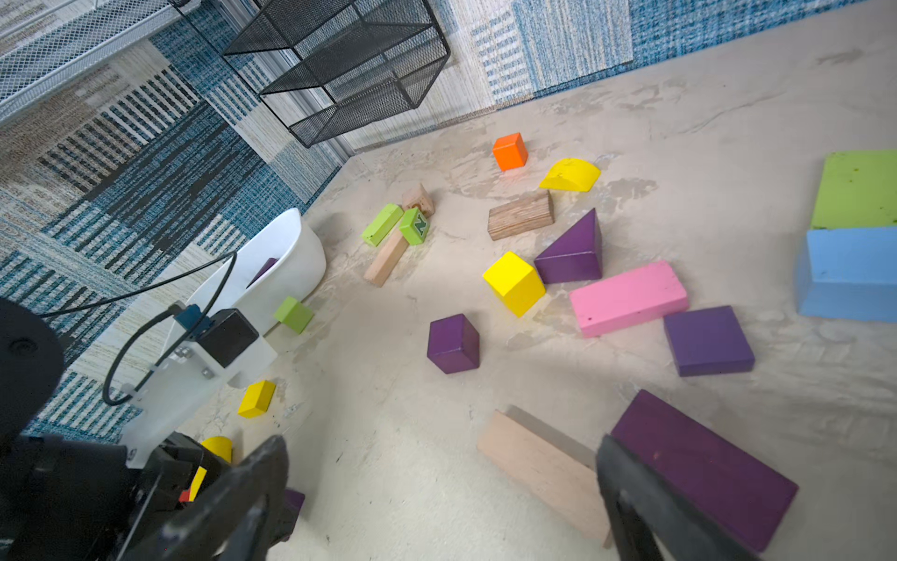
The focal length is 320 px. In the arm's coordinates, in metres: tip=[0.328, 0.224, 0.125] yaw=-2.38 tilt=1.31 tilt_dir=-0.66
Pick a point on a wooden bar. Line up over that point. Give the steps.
Wooden bar: at (539, 467)
Spot straight below the gripper: (553, 529)
Error right in the image: about 0.003 m
Error up in the image: about 0.023 m
Image right, in the arm's axes = (cos(yaw), sin(yaw)) = (cos(-2.38), sin(-2.38)) = (-0.724, -0.690)
Image up, in the arm's axes = (-sin(yaw), cos(yaw)) = (0.690, -0.724)
Move = error right * image right + error up * image up = 0.003 * (-0.724, -0.690) + 0.023 * (0.690, -0.724) = (0.014, -0.019) m
Target = tip + move = (0.328, 0.224) + (0.014, -0.019) = (0.342, 0.205) m
Distance to move = sqrt(0.014^2 + (-0.019)^2) = 0.024 m
Lined up to begin with (within 0.02 m)? 0.024 >= 0.02, so no
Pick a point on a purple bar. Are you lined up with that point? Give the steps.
Purple bar: at (703, 467)
Spot straight below the gripper: (553, 529)
Error right in the image: about 0.073 m
Error up in the image: about 0.013 m
Image right, in the arm's axes = (cos(yaw), sin(yaw)) = (cos(-2.38), sin(-2.38)) = (-0.724, -0.690)
Image up, in the arm's axes = (-sin(yaw), cos(yaw)) = (0.690, -0.724)
Move = error right * image right + error up * image up = 0.073 * (-0.724, -0.690) + 0.013 * (0.690, -0.724) = (-0.044, -0.060) m
Target = tip + move = (0.328, 0.224) + (-0.044, -0.060) = (0.284, 0.164) m
Distance to move = sqrt((-0.044)^2 + (-0.060)^2) = 0.074 m
Lined up (within 0.02 m)? 0.074 >= 0.02, so no
